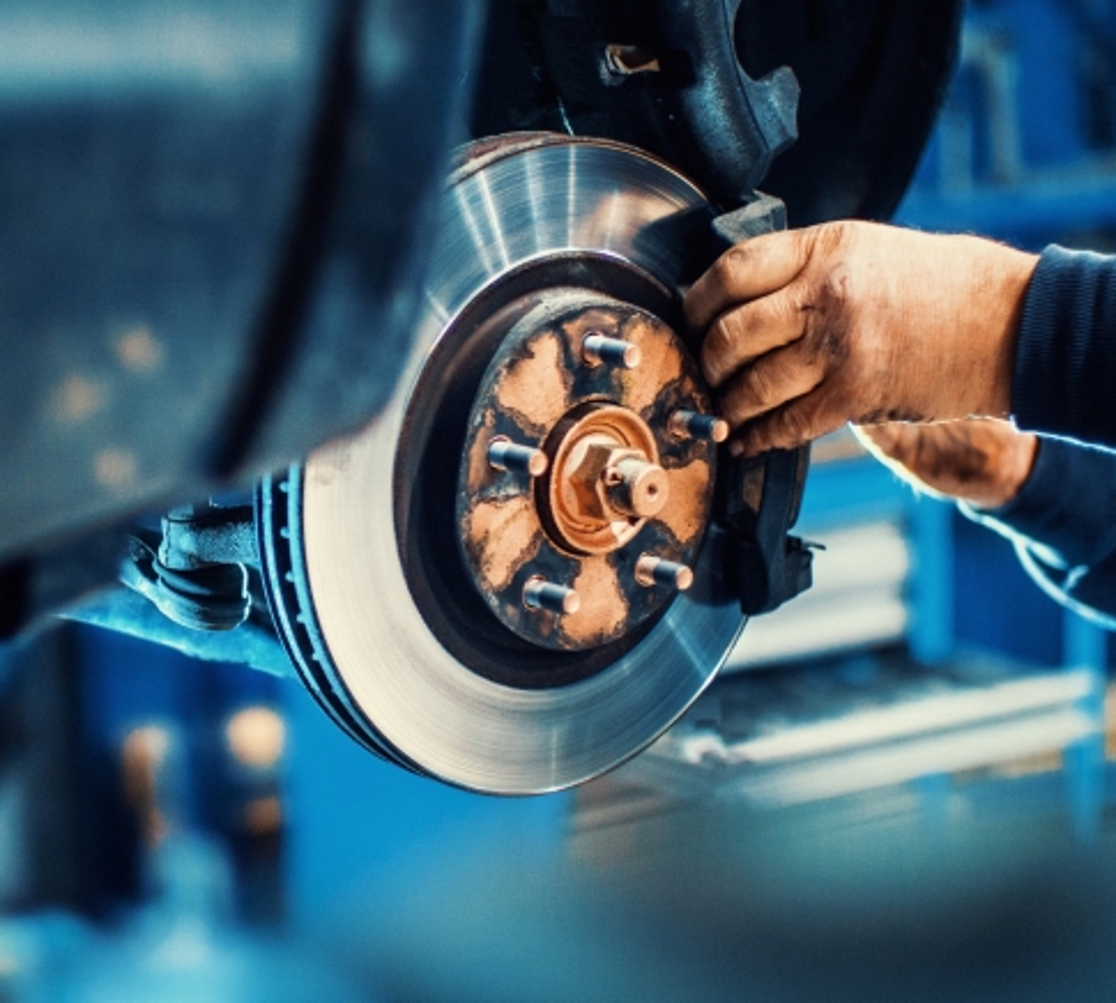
The photo places the brake rotor near column 523, row 491 at a depth of 97.7 cm.
The object referred to as the brake rotor near column 523, row 491 is roughly 29.0 cm long.
